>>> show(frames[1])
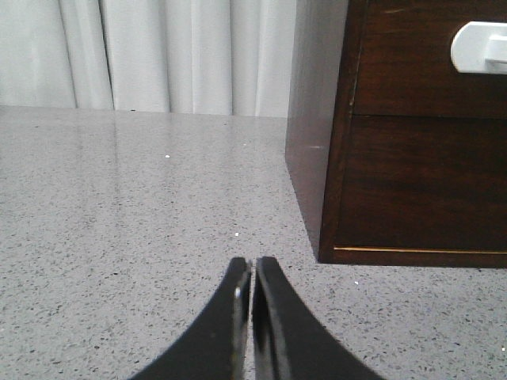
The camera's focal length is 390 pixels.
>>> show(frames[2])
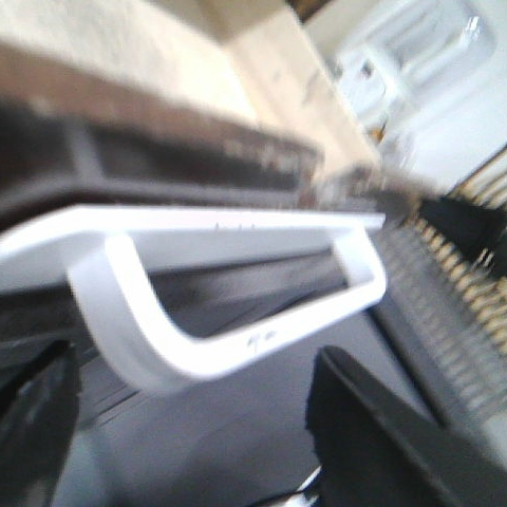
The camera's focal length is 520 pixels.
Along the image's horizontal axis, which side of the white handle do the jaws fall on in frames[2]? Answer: Right.
